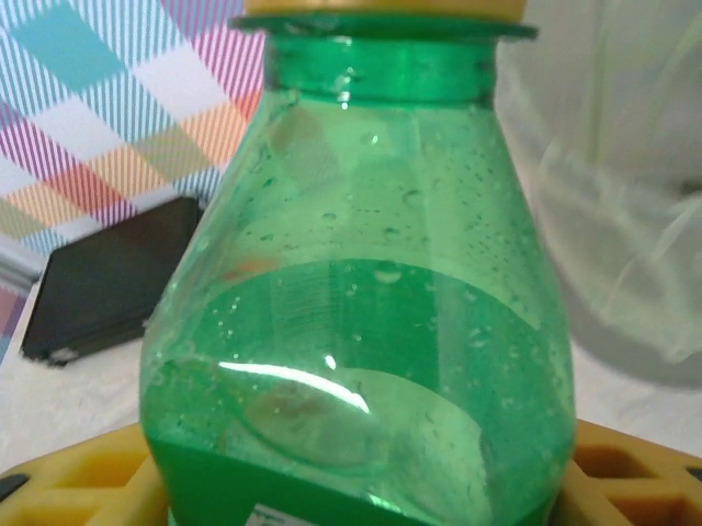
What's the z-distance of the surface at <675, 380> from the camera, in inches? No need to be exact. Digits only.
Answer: 14
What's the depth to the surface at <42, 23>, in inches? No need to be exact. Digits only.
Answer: 18
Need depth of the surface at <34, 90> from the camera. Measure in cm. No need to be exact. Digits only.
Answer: 53
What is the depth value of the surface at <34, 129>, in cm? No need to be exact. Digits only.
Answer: 58
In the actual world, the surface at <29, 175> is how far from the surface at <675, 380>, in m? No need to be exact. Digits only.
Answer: 0.84
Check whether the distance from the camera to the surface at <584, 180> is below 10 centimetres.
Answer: No.
